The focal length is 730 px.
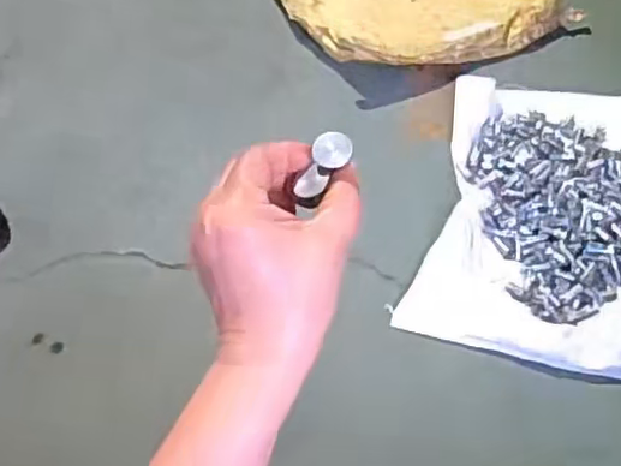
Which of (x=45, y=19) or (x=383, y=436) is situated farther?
(x=45, y=19)

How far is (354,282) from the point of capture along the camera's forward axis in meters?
1.021

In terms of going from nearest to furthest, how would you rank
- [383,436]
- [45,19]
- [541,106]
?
1. [383,436]
2. [541,106]
3. [45,19]

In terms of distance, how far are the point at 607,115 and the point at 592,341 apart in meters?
0.454

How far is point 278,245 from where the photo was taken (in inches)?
13.00

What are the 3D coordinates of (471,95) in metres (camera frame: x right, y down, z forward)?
(0.284, -0.242, 1.252)

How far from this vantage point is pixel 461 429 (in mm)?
866

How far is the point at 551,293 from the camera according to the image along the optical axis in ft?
3.219

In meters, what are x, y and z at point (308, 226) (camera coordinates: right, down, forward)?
(0.000, -0.004, 0.334)

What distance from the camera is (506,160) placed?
44.73 inches

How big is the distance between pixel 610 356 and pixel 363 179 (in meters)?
0.449

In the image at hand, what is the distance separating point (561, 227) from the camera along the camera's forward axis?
3.363 feet

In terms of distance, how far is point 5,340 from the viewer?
0.998m

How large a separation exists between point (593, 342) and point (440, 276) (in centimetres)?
21.9

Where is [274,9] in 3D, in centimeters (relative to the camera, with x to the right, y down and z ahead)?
(-6.7, -44.7, 143.4)

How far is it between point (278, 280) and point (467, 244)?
0.768 metres

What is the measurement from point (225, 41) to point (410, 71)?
0.366m

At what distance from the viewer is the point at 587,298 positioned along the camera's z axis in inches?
38.40

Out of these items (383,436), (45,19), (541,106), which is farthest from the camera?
(45,19)

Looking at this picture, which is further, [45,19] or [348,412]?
[45,19]

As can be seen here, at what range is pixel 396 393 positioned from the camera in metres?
0.877

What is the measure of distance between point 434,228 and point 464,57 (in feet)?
1.318
